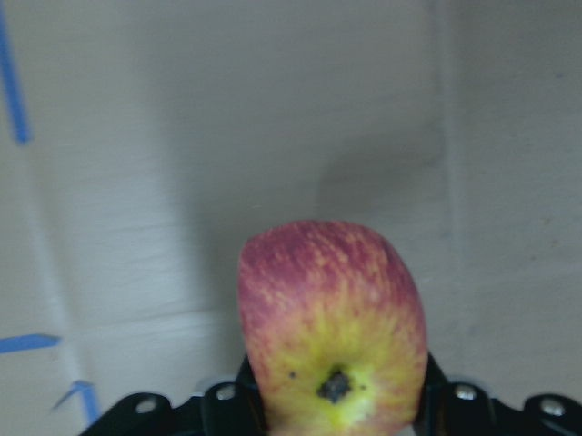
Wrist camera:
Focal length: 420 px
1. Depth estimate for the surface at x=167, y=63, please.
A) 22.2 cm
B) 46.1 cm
A)
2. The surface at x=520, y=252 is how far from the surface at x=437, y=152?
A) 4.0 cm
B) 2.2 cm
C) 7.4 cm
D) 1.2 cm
C)
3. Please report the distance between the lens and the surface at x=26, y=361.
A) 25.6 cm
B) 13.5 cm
A)
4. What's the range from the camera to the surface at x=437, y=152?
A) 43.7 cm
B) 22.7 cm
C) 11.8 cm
B)
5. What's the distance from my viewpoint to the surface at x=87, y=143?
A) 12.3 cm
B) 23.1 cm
B)
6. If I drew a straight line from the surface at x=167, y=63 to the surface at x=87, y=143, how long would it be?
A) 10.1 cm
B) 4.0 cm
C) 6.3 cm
C)
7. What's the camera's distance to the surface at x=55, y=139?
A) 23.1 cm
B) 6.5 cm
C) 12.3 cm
A)
